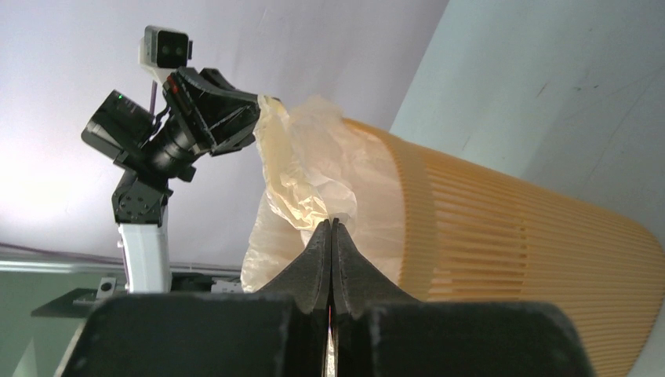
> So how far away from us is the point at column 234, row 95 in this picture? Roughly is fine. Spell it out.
thirty-six centimetres
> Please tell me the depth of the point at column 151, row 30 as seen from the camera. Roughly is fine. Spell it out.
thirty-seven centimetres
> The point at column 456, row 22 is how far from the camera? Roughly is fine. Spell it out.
sixty-three centimetres
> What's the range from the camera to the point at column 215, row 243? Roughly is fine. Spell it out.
ninety-four centimetres
